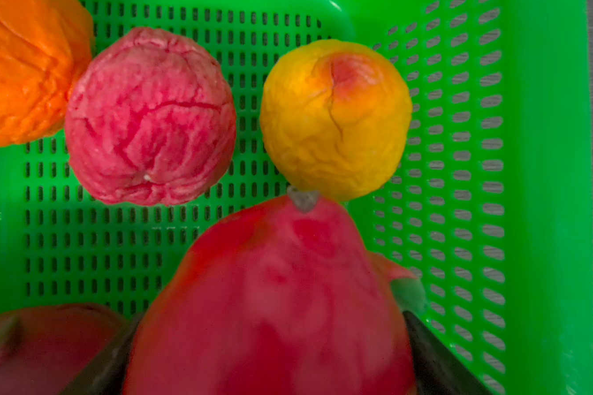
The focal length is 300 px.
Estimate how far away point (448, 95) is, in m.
0.124
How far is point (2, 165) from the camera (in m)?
0.154
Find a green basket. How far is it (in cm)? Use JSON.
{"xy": [534, 118], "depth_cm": 9.4}
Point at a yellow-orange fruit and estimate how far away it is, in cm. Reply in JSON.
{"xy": [336, 118], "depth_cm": 10.7}
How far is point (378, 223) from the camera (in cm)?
16.5
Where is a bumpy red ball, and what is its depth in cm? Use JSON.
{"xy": [150, 116], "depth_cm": 9.8}
